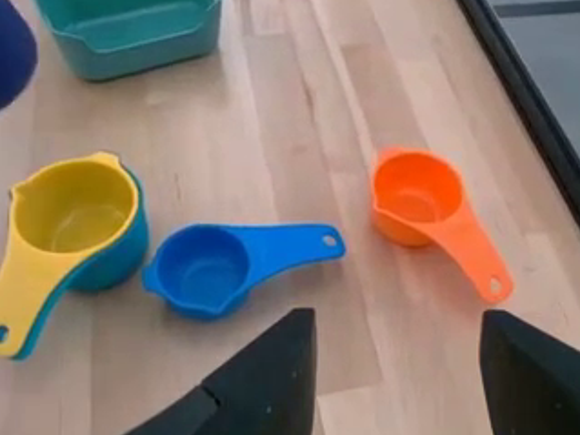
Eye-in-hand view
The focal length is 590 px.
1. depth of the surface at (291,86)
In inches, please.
21.7 in.
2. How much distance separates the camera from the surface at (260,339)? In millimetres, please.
84 mm.
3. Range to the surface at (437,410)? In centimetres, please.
37.6 cm.
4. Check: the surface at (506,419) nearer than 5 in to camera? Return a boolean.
True
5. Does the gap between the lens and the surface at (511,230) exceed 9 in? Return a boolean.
True
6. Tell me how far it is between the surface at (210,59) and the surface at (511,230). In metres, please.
0.321 m.
